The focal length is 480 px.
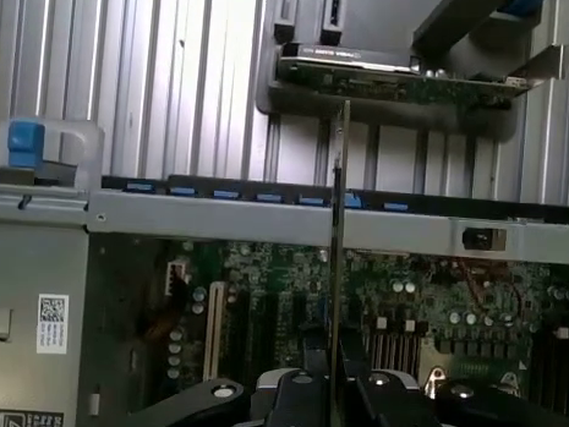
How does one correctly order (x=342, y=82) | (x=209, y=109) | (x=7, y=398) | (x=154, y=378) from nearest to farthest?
(x=7, y=398), (x=342, y=82), (x=154, y=378), (x=209, y=109)

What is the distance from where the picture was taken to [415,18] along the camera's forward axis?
1.216 feet

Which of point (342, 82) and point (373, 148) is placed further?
point (373, 148)

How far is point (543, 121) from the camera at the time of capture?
1.254 ft

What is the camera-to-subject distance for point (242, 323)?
356 mm

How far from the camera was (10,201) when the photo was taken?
0.683 feet

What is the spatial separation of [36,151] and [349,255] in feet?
0.736

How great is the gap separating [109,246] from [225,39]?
0.685 ft

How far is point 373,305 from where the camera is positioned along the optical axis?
36.2 centimetres

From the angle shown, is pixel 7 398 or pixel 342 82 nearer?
pixel 7 398

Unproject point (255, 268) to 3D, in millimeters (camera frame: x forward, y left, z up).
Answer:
(360, 22, -41)

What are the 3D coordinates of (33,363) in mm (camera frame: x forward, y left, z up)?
(210, 108, -65)

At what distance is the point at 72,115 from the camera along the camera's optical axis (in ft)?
1.210

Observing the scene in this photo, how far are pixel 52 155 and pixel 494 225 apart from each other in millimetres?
317

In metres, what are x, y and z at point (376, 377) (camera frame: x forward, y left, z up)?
(0.114, -0.022, -0.039)

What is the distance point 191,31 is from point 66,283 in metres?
0.238

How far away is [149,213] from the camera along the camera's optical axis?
0.207m

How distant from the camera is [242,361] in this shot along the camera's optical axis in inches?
13.96

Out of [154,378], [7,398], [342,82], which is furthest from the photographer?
[154,378]

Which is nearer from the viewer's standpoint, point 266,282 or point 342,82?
point 342,82

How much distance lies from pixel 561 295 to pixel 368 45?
24.0cm

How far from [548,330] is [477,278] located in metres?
0.067

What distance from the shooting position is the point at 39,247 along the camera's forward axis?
210 millimetres
